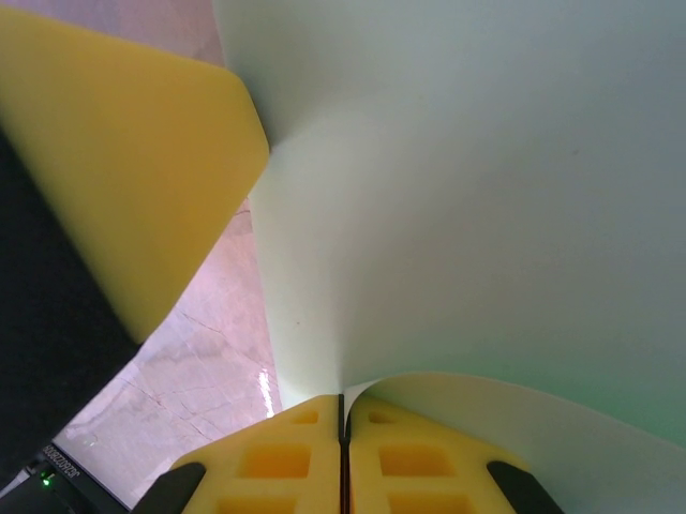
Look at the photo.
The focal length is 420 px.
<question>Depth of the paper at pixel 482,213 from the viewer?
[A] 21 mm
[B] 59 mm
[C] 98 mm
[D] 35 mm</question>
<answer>[B]</answer>
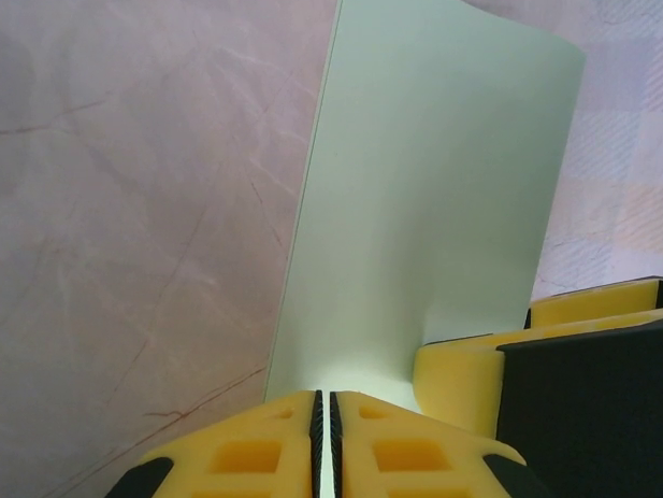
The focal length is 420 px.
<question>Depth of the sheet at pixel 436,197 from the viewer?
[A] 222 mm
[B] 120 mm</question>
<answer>[B]</answer>
